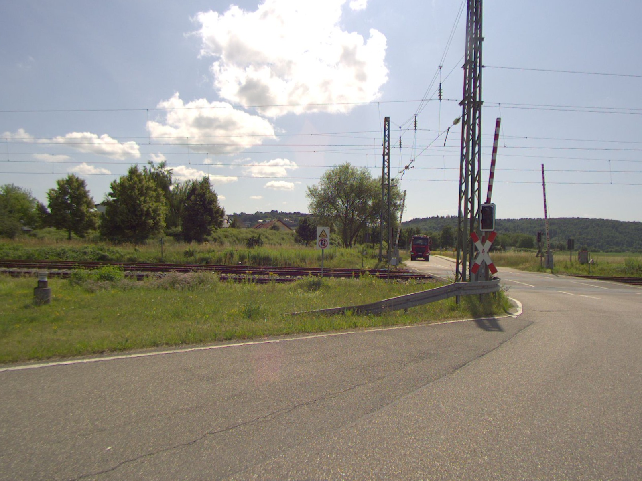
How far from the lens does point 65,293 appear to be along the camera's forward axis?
1086 centimetres

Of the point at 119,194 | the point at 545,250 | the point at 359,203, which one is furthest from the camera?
the point at 359,203

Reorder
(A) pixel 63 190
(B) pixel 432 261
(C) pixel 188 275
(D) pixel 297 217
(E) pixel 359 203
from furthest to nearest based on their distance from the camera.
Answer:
(D) pixel 297 217, (E) pixel 359 203, (A) pixel 63 190, (B) pixel 432 261, (C) pixel 188 275

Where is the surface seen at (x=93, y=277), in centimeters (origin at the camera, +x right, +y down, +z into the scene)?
(-844, 132, 1429)

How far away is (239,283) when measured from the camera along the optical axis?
14.4 metres

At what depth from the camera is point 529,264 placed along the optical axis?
3129 cm

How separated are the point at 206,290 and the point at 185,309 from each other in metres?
3.80

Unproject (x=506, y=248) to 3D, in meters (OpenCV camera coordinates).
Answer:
(18.66, 0.75, 40.62)

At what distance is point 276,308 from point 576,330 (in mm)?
5789

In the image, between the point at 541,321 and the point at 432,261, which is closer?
the point at 541,321

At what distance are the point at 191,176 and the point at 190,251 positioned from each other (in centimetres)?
2183

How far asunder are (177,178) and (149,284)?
46784 millimetres

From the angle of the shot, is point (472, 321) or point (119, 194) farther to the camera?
point (119, 194)

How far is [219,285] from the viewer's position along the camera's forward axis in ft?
45.5

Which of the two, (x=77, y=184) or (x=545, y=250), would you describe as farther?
(x=77, y=184)

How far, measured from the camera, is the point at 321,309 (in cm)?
840

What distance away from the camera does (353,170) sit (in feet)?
177

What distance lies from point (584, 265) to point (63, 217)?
48972 millimetres

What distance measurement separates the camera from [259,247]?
101 ft

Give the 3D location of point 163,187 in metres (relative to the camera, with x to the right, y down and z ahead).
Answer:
(-21.45, -6.88, 52.84)

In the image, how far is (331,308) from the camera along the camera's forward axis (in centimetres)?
837

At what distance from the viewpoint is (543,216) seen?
30.2 m

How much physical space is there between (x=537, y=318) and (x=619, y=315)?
7.12 ft
